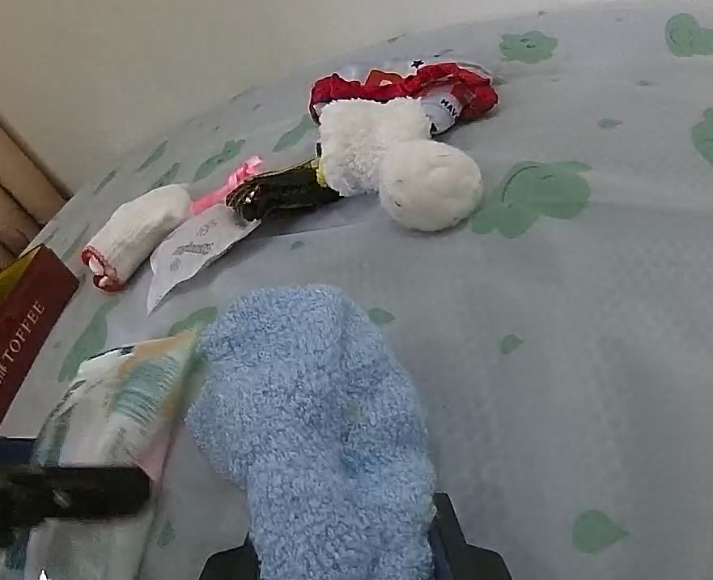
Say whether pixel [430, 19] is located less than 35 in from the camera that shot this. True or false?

True

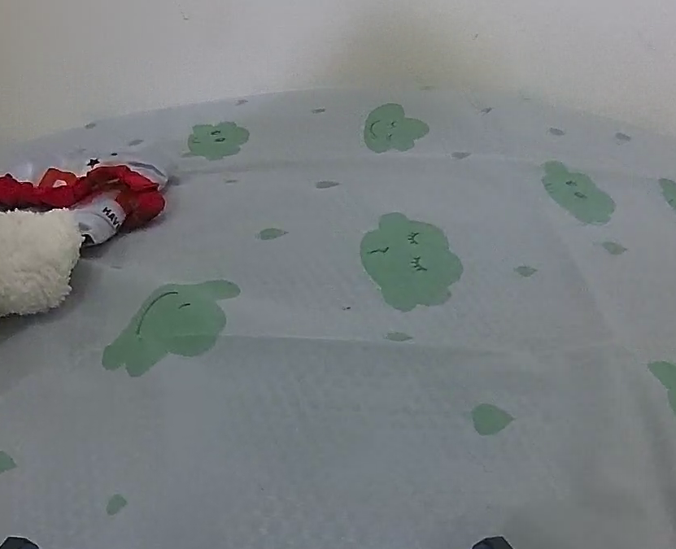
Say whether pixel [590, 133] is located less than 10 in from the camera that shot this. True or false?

False

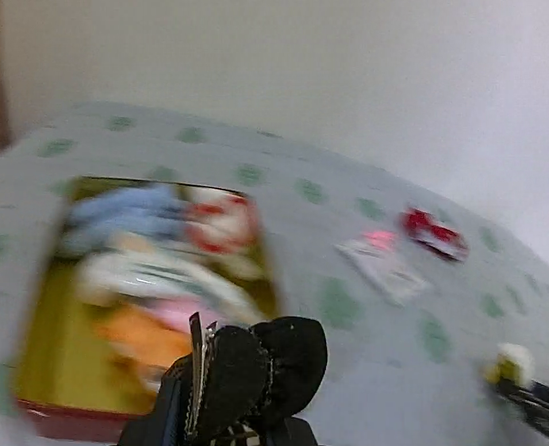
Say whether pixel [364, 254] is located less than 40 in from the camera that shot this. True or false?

True

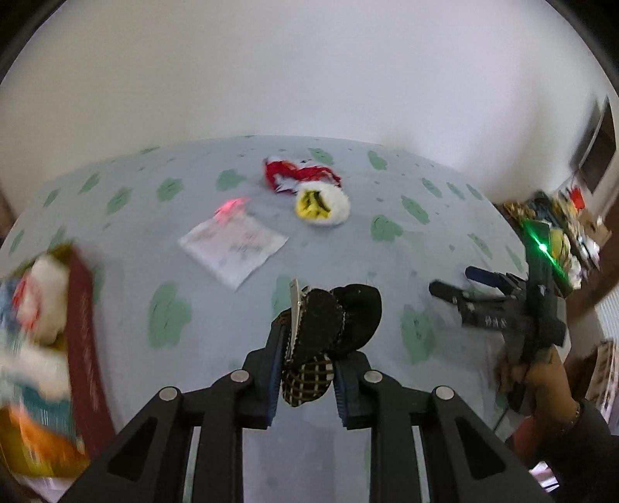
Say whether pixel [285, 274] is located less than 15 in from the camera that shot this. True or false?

True

